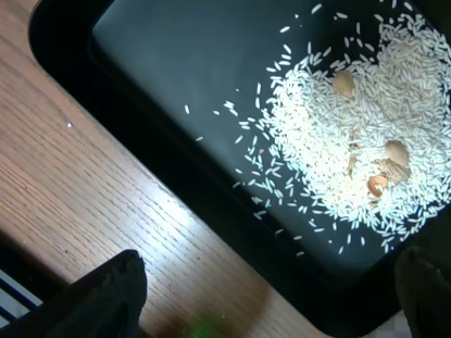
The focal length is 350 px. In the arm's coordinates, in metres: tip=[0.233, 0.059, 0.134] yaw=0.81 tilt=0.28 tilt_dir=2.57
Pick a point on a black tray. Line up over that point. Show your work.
Black tray: at (154, 37)
Where the gripper would land: (278, 154)
Gap right in the picture ≈ -0.081 m
Gap up in the picture ≈ 0.075 m
Picture right, in the arm's axes = (cos(yaw), sin(yaw)) = (cos(0.81), sin(0.81)) = (0.689, 0.724)
Picture up, in the arm's axes = (-sin(yaw), cos(yaw)) = (-0.724, 0.689)
Move = gap right · picture right + gap up · picture up = -0.081 · (0.689, 0.724) + 0.075 · (-0.724, 0.689) = (-0.110, -0.007) m
Target = tip + move = (0.233, 0.059) + (-0.110, -0.007) = (0.123, 0.052) m
Distance to move = √((-0.110)² + (-0.007)²) = 0.110 m
Lined up to begin with (within 0.02 m)? 0.110 ≥ 0.02, so no
